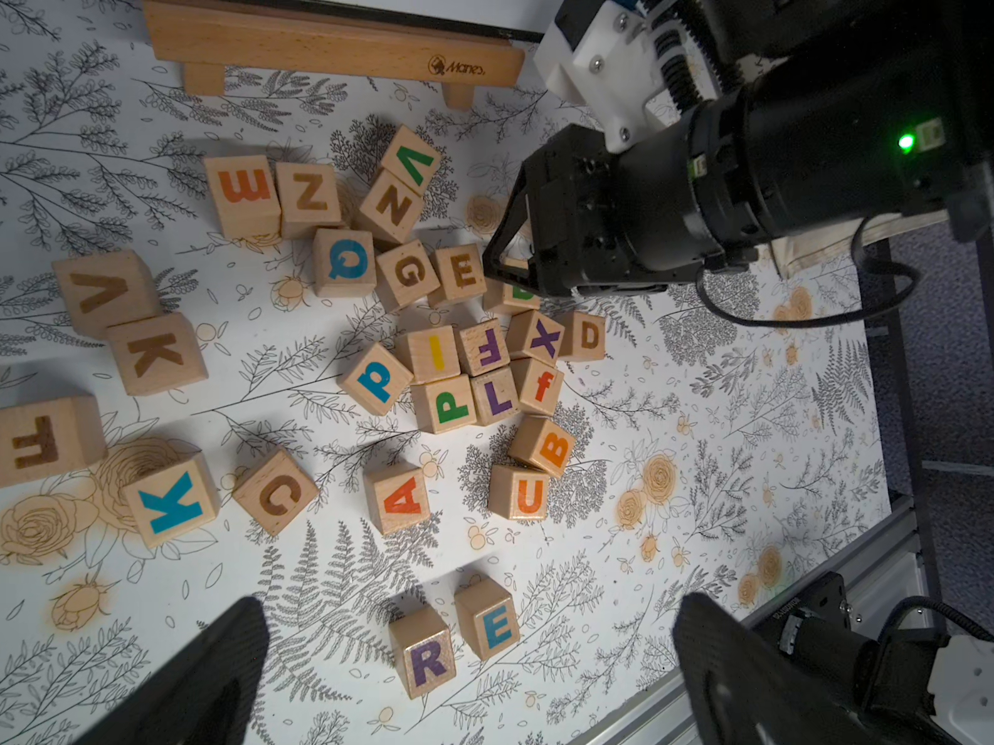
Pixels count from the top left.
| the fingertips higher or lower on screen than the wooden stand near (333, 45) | lower |
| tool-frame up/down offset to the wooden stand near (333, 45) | up: 12.9 cm |
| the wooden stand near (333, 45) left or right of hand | left |
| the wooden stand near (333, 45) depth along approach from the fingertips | 19.2 cm |
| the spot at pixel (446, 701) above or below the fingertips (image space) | below |
